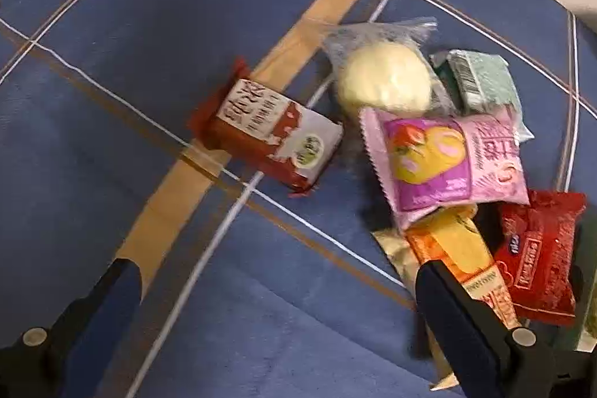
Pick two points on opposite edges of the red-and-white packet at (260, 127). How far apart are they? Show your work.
True size ≈ 7.2 cm
Edges: (212, 96), (323, 168)
Size in pixels = √((323 - 212)² + (168 - 96)²) = 132 px
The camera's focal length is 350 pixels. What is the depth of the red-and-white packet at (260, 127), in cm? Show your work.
Distance = focal length · true size / size in pixels = 350 · 7.2 / 132 = 19.1 cm
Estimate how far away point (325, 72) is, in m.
0.23
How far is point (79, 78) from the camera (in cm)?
22.4
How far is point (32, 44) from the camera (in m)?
0.24
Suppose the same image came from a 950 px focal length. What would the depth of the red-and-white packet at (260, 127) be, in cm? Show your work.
Distance = focal length · true size / size in pixels = 950 · 7.2 / 132 = 51.8 cm
